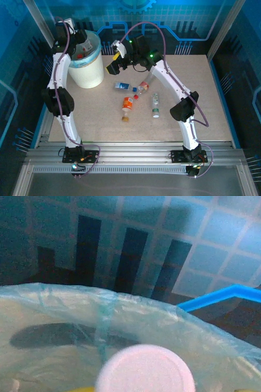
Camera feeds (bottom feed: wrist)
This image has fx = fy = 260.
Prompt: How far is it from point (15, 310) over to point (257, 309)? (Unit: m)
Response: 0.254 m

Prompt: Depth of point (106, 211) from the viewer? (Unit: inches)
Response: 9.0 in

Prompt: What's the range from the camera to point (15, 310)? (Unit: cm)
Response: 15.6 cm

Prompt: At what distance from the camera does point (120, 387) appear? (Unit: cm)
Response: 8.1 cm

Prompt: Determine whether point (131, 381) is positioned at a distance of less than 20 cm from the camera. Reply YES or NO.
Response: YES

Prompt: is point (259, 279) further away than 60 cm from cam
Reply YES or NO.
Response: NO

